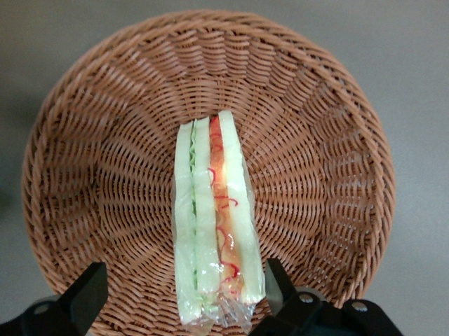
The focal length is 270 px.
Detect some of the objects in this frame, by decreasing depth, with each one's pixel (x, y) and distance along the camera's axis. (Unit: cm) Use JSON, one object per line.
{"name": "brown wicker basket", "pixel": [98, 171], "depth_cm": 25.4}
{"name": "wrapped sandwich", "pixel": [219, 274], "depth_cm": 14.8}

